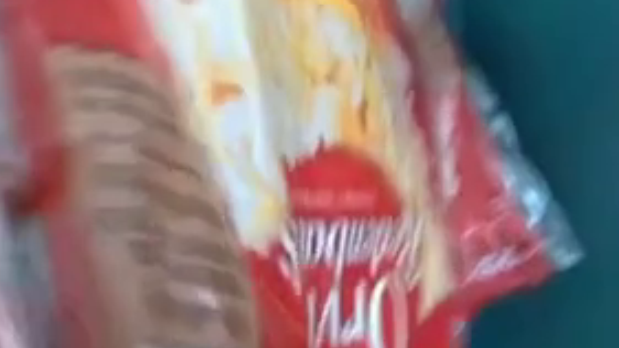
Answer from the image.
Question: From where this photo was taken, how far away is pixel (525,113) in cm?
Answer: Depth: 26.8 centimetres.

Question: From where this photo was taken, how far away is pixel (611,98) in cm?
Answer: Depth: 24.7 centimetres.

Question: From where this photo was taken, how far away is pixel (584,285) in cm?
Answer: Depth: 26.4 centimetres.

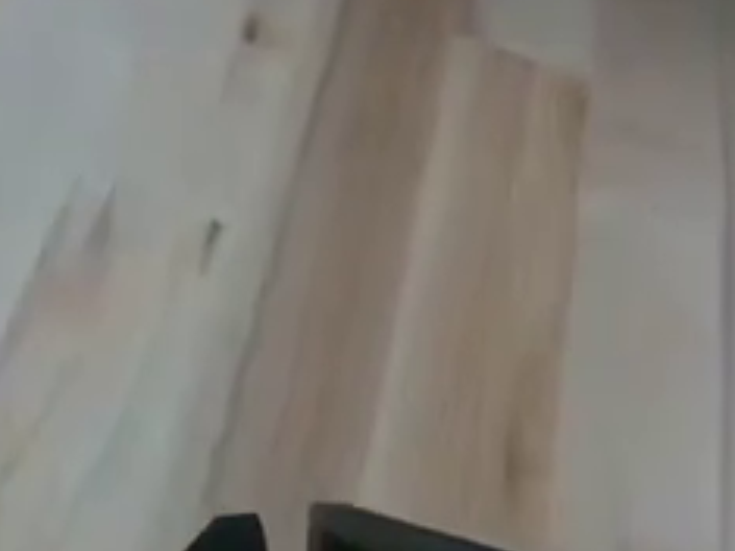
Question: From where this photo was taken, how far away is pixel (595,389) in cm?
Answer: Depth: 26.4 centimetres.

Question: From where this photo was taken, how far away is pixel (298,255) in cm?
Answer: Depth: 25.9 centimetres.

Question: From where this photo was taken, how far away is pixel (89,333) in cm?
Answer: Depth: 22.7 centimetres.

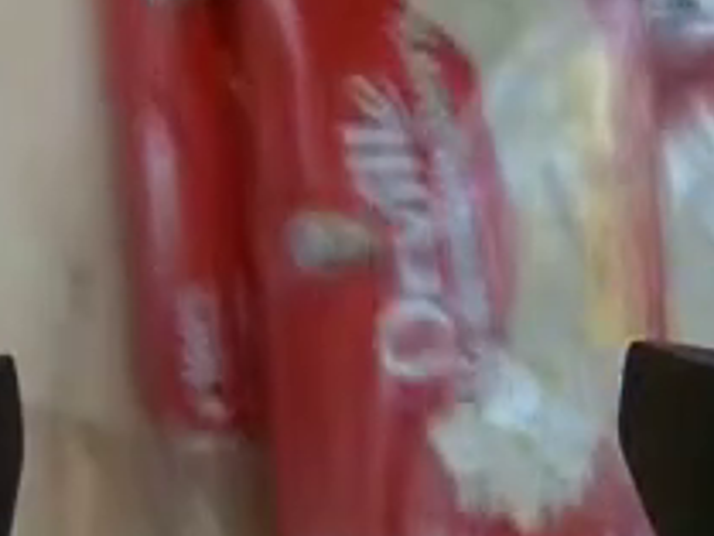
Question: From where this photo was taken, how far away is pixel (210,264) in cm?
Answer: Depth: 19.0 centimetres.

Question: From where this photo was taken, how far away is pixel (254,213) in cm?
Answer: Depth: 18.9 centimetres.

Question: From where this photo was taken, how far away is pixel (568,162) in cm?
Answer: Depth: 22.4 centimetres.

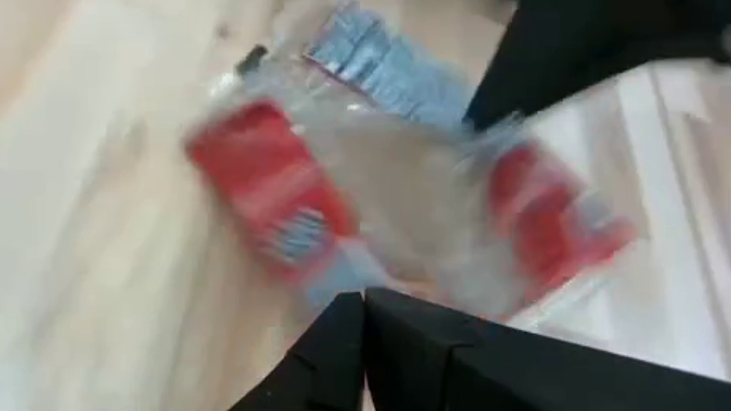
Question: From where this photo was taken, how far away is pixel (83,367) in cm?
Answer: Depth: 16.8 centimetres.

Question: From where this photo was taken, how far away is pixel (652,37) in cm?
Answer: Depth: 18.5 centimetres.

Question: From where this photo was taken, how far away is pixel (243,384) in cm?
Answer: Depth: 18.7 centimetres.

